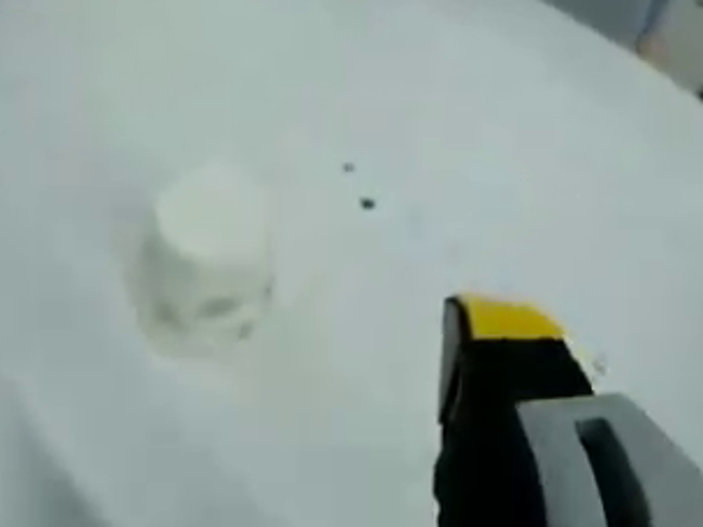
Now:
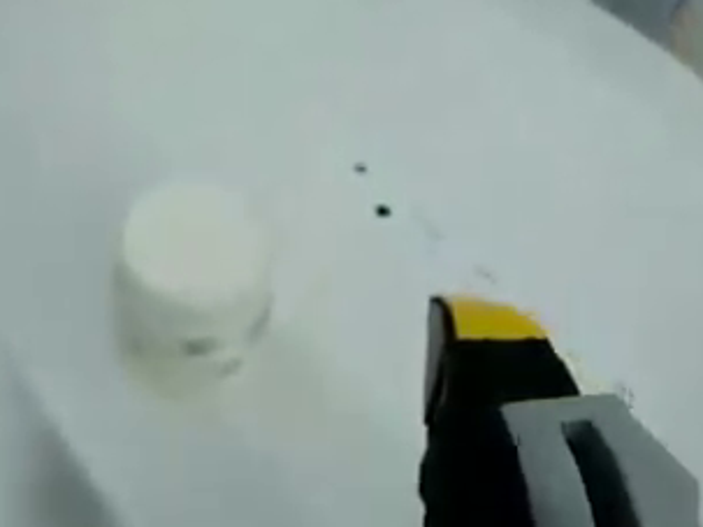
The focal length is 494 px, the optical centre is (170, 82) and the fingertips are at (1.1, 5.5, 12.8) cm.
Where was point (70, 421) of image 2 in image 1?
[70, 421]
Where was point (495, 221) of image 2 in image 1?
[479, 215]
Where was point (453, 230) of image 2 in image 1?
[438, 225]
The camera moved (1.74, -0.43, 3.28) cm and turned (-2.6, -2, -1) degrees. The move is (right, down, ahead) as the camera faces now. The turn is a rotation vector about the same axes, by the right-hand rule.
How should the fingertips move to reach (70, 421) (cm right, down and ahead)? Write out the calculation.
Same point in image 1: (70, 421)
Lens distortion: too large to triangulate
Estimated depth ~ 16.7 cm
Right of the camera ~ -4.2 cm
Down from the camera ~ 14.1 cm
From the fingertips = (right, down, depth) - fingertips = (-4.2, 14.1, 16.7) - (1.1, 5.5, 12.8) = (-5.3, 8.6, 3.9) cm
If I closed now, would that point be between the fingertips? no
